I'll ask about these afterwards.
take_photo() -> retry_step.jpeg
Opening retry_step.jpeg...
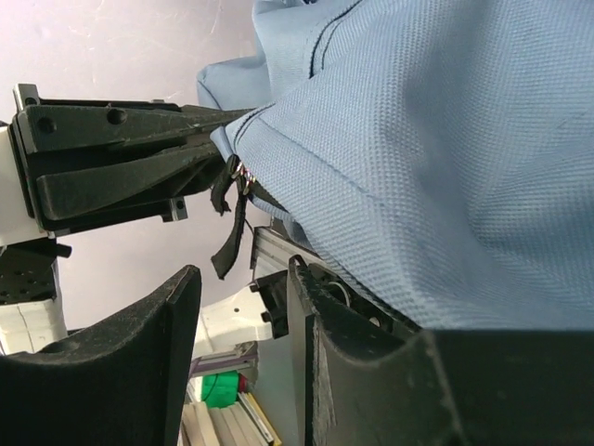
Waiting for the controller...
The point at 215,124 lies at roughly 207 mm from the camera.
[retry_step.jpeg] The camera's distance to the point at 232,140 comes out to 191 mm.
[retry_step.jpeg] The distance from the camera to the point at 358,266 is 107 mm.
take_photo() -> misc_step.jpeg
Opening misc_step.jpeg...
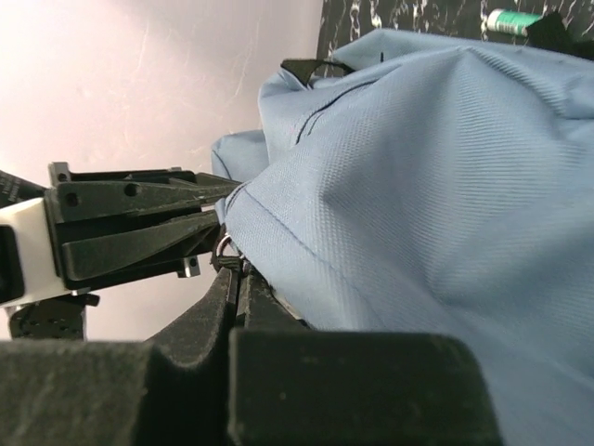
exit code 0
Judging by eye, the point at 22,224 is 211 mm from the camera.
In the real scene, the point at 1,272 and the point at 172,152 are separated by 578 mm, point to point.
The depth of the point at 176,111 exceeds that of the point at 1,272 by 545 mm.
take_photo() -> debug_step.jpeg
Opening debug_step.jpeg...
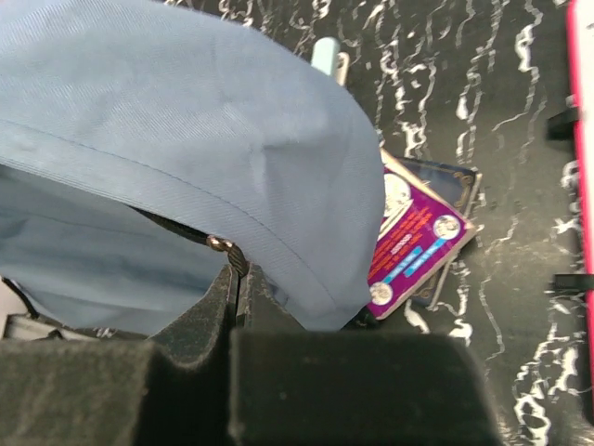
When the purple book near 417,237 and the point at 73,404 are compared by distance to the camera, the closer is the point at 73,404.
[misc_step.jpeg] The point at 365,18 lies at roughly 684 mm from the camera.
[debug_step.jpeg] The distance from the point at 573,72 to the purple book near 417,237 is 210 mm.
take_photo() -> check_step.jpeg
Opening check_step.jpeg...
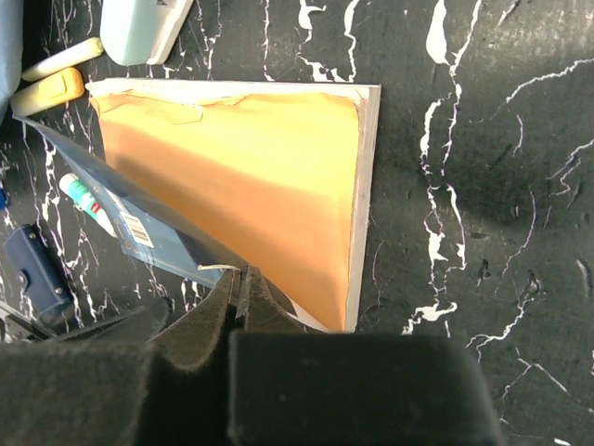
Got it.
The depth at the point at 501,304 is 207 mm.
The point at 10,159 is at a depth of 435 mm.
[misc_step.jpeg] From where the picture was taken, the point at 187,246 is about 256 mm away.
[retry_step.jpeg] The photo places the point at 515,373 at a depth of 33 mm.
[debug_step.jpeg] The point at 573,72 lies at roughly 399 mm from the camera.
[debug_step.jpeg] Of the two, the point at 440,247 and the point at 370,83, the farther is the point at 370,83.
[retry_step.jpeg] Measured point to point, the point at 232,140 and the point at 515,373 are 173 mm apart.
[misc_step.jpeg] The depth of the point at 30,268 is 212 mm.
